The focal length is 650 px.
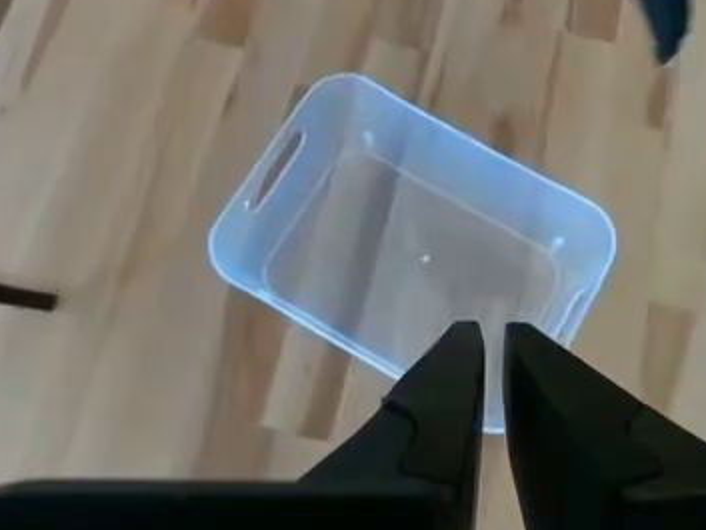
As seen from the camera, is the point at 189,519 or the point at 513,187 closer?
the point at 189,519

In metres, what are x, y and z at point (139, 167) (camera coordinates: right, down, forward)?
(-0.145, -0.068, 0.467)

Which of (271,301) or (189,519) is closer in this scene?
(189,519)

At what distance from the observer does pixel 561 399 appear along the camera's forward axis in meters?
0.074

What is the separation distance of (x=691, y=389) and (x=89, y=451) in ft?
1.258

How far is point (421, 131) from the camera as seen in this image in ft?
1.503

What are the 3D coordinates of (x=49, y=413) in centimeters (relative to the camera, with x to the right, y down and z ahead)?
(-18.5, 9.1, 43.2)

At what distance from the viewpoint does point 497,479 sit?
40.2cm

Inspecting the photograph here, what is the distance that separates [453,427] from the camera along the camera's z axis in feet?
0.225

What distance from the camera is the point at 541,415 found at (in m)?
0.078

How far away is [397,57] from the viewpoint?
18.70 inches

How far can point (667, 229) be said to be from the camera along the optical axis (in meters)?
0.428

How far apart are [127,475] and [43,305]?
12.0 centimetres

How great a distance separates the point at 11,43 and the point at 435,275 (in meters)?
0.349

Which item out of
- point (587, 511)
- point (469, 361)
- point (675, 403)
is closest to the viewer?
point (587, 511)

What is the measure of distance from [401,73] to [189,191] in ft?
0.564

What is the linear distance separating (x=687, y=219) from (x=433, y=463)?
0.435 metres

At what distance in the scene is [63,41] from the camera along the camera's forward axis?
495mm

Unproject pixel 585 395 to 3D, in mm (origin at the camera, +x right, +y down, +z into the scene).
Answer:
(28, 16, 75)

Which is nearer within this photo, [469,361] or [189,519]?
[189,519]

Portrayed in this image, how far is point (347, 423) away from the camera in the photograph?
41.7cm

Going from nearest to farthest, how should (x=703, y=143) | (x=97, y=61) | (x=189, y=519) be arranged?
(x=189, y=519) → (x=703, y=143) → (x=97, y=61)

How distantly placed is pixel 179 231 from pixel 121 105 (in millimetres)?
105
